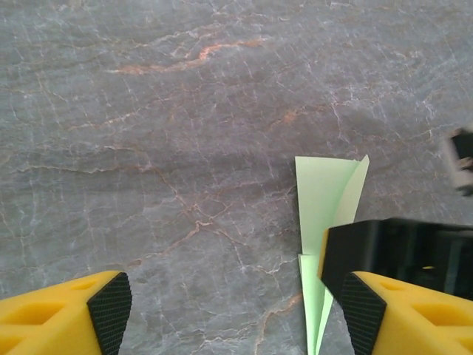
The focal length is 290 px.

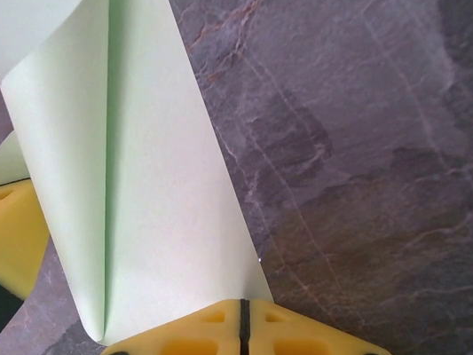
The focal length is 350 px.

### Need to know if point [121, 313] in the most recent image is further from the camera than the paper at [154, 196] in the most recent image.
yes

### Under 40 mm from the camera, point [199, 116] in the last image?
no

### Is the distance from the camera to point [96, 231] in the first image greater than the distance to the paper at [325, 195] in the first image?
no

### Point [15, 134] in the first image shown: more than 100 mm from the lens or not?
yes

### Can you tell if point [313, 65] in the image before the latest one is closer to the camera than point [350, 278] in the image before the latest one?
no

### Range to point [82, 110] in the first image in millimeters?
Approximately 255 mm.

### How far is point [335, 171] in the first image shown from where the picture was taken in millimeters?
Estimated at 305 mm.

